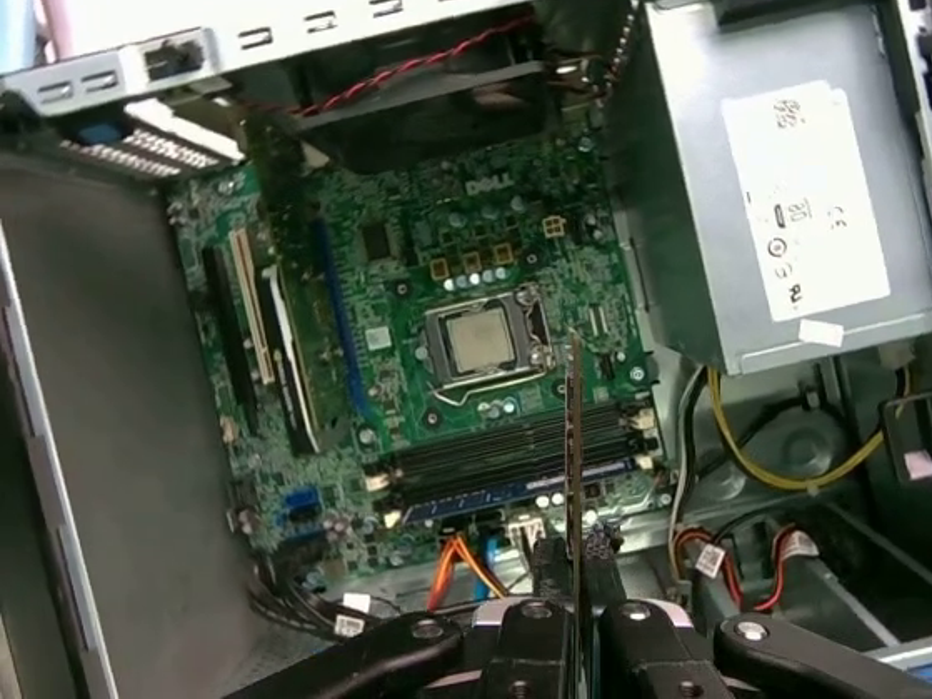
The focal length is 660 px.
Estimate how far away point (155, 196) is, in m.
0.368
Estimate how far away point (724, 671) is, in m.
0.106
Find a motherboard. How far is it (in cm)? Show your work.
Location: (387, 316)
Opposite edges: (207, 370), (627, 284)
Size in pixels = √((627 - 207)² + (370 - 284)²) = 429 px
Real size ≈ 24.2 cm
Distance from the camera = focal length · real size / size in pixels = 660 · 24.2 / 429 = 37.2 cm
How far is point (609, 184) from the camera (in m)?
0.377
